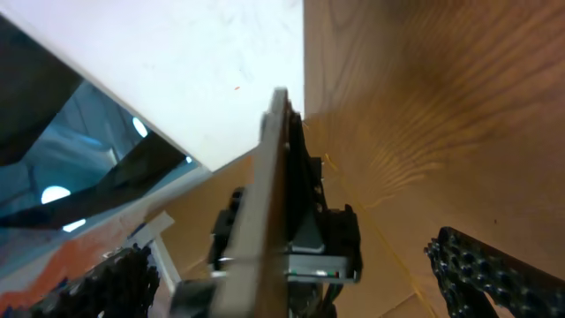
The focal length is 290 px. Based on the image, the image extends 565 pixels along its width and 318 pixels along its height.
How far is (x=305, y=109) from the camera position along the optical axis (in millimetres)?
886

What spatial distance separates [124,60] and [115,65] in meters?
0.01

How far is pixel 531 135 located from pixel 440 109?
0.10 metres

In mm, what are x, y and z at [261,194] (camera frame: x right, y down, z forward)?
(-5, 11, 83)

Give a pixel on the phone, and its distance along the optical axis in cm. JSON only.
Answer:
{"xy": [266, 194], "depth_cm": 8.3}

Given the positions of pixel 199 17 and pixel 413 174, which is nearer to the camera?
pixel 199 17

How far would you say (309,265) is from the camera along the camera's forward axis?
0.543ft

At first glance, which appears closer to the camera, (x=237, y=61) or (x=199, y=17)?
(x=199, y=17)

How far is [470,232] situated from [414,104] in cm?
19.9

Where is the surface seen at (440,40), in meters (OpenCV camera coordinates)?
(0.152, -0.112, 0.270)

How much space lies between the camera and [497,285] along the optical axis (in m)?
0.07

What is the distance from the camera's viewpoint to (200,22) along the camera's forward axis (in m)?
0.43

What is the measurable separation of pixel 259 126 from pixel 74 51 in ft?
1.73

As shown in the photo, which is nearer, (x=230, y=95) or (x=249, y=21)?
(x=249, y=21)

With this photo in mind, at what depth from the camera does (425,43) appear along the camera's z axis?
288 mm

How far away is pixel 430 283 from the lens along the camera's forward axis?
8.6 cm

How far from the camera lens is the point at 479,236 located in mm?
382

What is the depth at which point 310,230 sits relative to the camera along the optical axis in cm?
15.9
